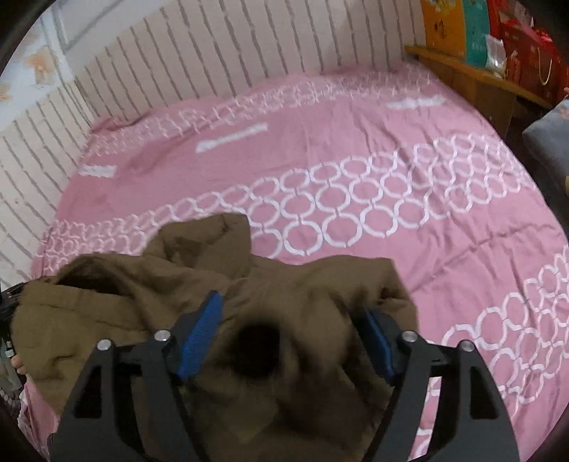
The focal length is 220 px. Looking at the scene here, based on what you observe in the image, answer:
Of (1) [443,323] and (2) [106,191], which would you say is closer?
(1) [443,323]

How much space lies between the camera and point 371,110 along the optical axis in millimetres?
536

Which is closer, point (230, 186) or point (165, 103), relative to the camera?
point (230, 186)

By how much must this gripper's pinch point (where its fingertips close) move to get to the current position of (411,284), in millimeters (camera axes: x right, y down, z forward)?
(169, 31, 125)

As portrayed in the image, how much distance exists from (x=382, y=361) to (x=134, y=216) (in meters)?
0.614

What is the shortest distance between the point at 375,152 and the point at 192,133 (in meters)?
0.589

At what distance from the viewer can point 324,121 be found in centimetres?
54.0

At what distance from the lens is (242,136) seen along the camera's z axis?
1.939 ft

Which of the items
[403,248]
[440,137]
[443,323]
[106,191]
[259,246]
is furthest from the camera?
[106,191]

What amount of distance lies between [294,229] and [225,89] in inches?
33.36

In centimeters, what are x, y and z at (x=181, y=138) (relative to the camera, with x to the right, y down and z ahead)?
(-35.3, -32.7, 63.6)

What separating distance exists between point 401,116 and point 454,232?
400 millimetres

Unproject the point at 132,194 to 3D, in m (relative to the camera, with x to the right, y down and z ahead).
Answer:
(-0.465, -0.121, 0.546)

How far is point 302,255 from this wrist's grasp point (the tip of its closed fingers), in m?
0.194

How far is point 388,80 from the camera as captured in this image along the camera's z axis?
0.643 meters

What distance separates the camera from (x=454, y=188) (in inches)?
12.64

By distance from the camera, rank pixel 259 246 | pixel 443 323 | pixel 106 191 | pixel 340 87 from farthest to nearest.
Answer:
pixel 340 87
pixel 106 191
pixel 259 246
pixel 443 323

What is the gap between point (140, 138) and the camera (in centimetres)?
67.9

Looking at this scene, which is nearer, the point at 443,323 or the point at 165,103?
the point at 443,323

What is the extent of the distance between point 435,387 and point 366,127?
56.1cm

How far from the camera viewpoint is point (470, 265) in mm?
241

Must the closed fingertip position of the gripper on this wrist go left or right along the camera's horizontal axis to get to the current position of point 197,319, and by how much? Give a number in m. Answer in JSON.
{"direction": "left", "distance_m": 0.037}

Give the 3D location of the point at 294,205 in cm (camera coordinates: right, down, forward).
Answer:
(1.7, -5.1, 38.6)

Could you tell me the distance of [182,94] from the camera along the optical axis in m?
0.790

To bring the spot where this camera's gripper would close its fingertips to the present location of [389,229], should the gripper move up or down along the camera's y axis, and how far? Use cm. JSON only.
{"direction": "up", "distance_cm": 4.5}

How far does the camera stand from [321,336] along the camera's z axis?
9.4 centimetres

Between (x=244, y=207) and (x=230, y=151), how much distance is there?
23.9cm
